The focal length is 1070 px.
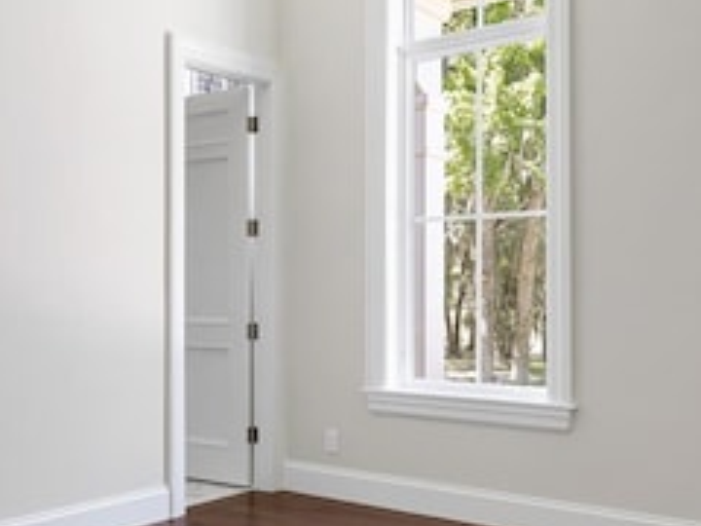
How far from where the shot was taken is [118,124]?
4691 millimetres

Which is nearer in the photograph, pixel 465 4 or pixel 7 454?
pixel 7 454

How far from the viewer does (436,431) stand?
5.27 metres

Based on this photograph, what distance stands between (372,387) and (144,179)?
1.55 metres

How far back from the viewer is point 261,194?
225 inches

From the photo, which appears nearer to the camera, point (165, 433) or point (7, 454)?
point (7, 454)

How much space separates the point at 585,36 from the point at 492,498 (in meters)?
2.09

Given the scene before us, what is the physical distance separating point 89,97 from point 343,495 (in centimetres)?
237

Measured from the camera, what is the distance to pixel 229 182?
5764 mm

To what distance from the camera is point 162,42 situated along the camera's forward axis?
4.92 m

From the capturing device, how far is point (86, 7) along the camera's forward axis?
177 inches

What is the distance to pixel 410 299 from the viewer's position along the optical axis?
5.52 m

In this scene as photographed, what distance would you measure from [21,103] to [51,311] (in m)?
0.87

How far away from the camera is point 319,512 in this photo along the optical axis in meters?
5.28

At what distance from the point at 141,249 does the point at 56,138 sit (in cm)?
72

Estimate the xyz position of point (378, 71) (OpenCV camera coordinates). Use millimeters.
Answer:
(134, -963, 5398)

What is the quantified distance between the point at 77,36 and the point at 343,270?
1.88 metres

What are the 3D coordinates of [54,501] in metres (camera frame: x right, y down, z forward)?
(-1.23, 0.98, 4.43)

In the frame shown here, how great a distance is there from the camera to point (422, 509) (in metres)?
5.29

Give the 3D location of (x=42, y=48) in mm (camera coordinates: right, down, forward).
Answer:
(-1279, -889, 4276)
